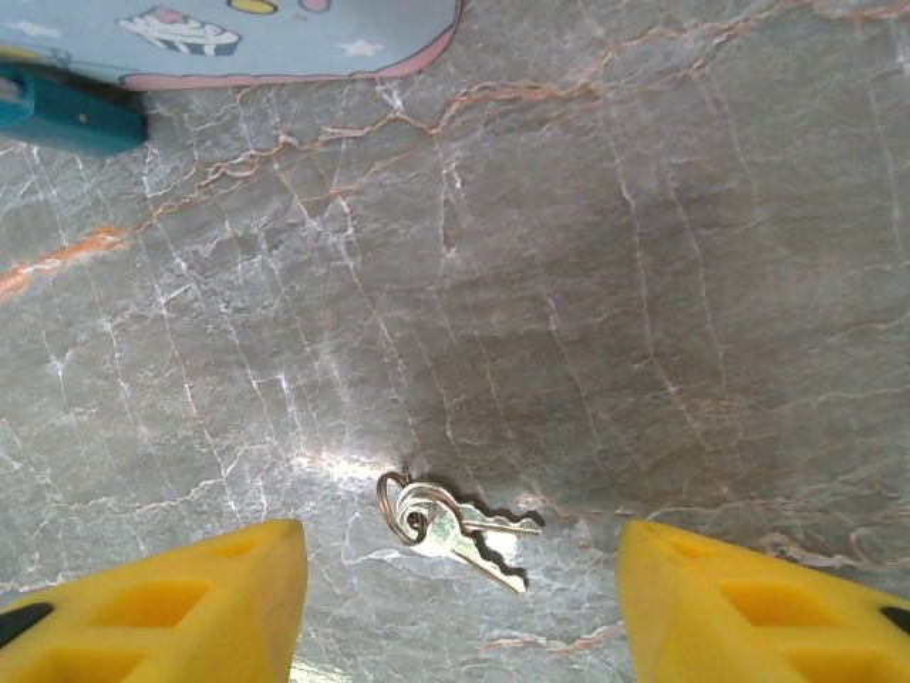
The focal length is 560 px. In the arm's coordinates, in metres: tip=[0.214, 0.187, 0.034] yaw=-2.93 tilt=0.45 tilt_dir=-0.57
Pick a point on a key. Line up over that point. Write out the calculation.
Key: at (475, 520)
Where the gripper would land: (496, 495)
Gap right in the picture: about -0.004 m
Gap up in the picture: about -0.006 m
Picture right, in the arm's axes = (cos(yaw), sin(yaw)) = (cos(-2.93), sin(-2.93)) = (-0.978, -0.210)
Picture up, in the arm's axes = (-sin(yaw), cos(yaw)) = (0.210, -0.978)
Move = gap right * picture right + gap up * picture up = -0.004 * (-0.978, -0.210) + (-0.006) * (0.210, -0.978) = (0.003, 0.007) m
New position = tip + move = (0.214, 0.187) + (0.003, 0.007) = (0.217, 0.194) m
Length of the move = sqrt(0.003^2 + 0.007^2) = 0.008 m
Lined up before the move (within 0.02 m)? 0.008 < 0.02, so yes
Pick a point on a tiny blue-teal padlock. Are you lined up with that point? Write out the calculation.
Tiny blue-teal padlock: at (43, 113)
Where the gripper would land: (496, 495)
Gap right in the picture: about -0.081 m
Gap up in the picture: about 0.076 m
Picture right, in the arm's axes = (cos(yaw), sin(yaw)) = (cos(-2.93), sin(-2.93)) = (-0.978, -0.210)
Picture up, in the arm's axes = (-sin(yaw), cos(yaw)) = (0.210, -0.978)
Move = gap right * picture right + gap up * picture up = -0.081 * (-0.978, -0.210) + 0.076 * (0.210, -0.978) = (0.095, -0.057) m
New position = tip + move = (0.214, 0.187) + (0.095, -0.057) = (0.309, 0.130) m
Length of the move = sqrt(0.095^2 + (-0.057)^2) = 0.111 m
Lined up (within 0.02 m)? 0.111 >= 0.02, so no
